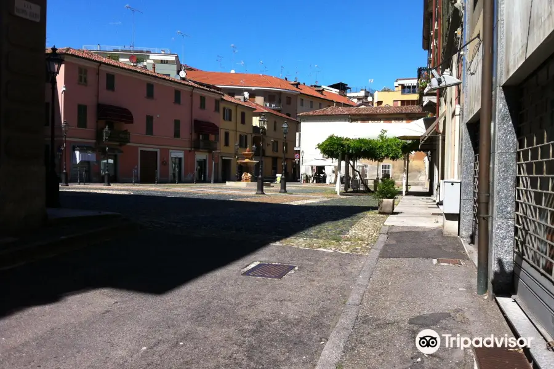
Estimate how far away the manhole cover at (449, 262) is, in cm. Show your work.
Endpoints: (436, 261), (461, 262)
Physical span: about 35.0 cm
Span in pixels = sqrt((461 - 436)^2 + (262 - 261)^2) = 25 px
Focal length: about 490 px
Distance from the camera = focal length * physical span / span in pixels = 490 * 35.0 / 25 = 686.0 cm
